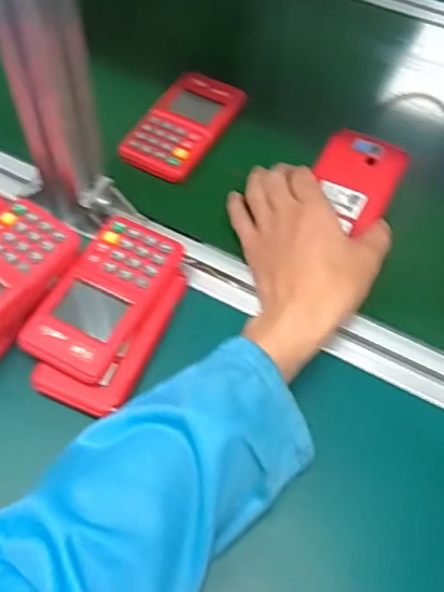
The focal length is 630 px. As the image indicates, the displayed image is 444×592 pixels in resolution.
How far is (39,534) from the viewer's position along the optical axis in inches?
13.42

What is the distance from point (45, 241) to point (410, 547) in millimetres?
328

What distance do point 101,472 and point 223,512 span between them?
84mm

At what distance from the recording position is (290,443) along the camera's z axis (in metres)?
0.41

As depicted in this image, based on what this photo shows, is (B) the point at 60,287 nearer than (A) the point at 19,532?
No

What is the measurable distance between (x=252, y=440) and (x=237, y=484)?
0.094ft

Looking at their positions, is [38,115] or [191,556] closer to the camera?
[191,556]

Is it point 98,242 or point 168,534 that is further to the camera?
point 98,242

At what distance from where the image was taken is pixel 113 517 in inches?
13.86

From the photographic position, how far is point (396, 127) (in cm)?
119.8

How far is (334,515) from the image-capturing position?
451mm

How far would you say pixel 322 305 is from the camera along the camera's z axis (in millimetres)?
431

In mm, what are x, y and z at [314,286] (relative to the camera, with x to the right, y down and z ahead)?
(63, -8, 437)

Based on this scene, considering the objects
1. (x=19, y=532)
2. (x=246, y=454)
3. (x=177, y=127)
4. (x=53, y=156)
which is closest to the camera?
(x=19, y=532)

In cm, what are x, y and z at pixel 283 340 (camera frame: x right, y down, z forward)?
(4.0, 2.8, 42.2)

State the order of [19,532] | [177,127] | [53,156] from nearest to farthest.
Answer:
[19,532], [53,156], [177,127]

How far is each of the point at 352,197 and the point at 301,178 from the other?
5.0cm

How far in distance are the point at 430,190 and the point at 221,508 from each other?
35.92 inches

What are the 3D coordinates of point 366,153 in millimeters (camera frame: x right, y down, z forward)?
(124, -123, 538)

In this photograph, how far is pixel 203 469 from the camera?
0.37 metres

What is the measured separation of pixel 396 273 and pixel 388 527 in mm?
826

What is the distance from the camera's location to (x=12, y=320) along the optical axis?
1.476 ft

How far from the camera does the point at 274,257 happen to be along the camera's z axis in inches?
18.60
